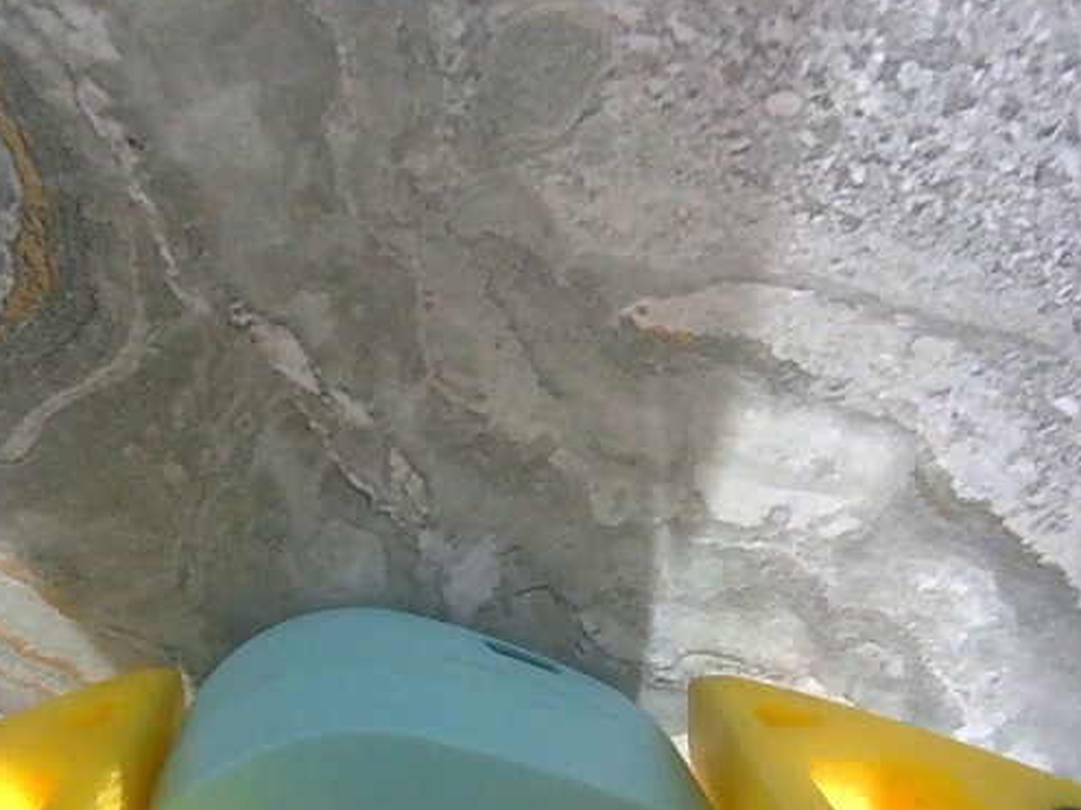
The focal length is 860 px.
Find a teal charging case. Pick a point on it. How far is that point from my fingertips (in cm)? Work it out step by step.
Where the fingertips would meet: pixel (438, 719), depth ≈ 9.3 cm
Teal charging case: pixel (378, 765), depth ≈ 7.2 cm
Ahead = object depth − fingertip depth = 7.2 − 9.3 = -2.1 cm
Right of the fingertips ≈ -0.5 cm
Down from the fingertips ≈ -0.4 cm
Distance = √(ahead² + right² + down²) = √((-2.1)² + (-0.5)² + (-0.4)²) = 2.2 cm
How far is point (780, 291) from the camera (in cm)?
8.6
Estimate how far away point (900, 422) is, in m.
0.09
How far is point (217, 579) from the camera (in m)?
0.09
